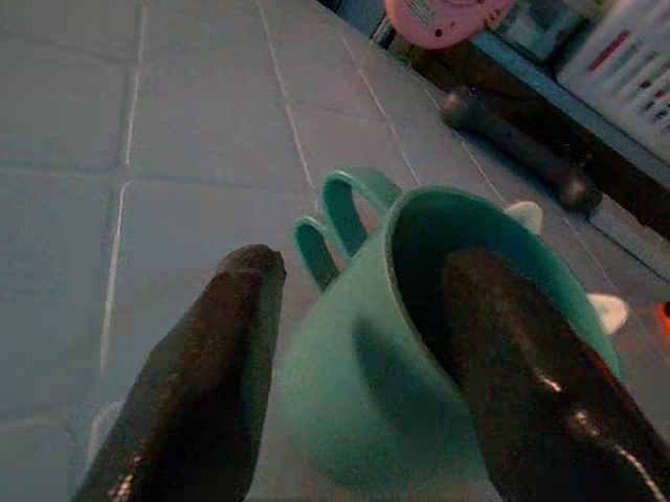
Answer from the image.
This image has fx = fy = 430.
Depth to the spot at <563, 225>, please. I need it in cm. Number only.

43.6

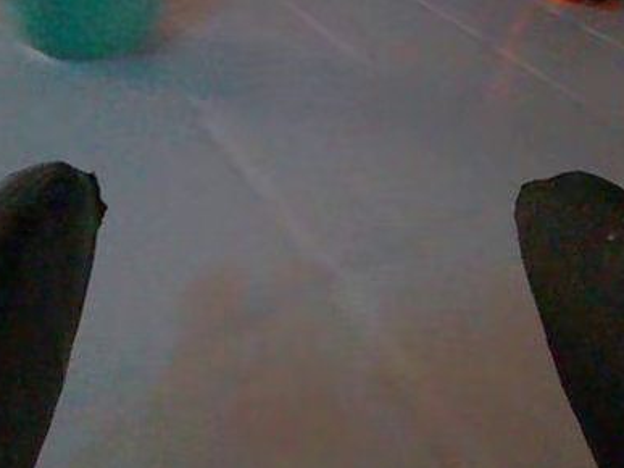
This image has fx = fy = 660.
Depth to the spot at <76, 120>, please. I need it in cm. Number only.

25.9

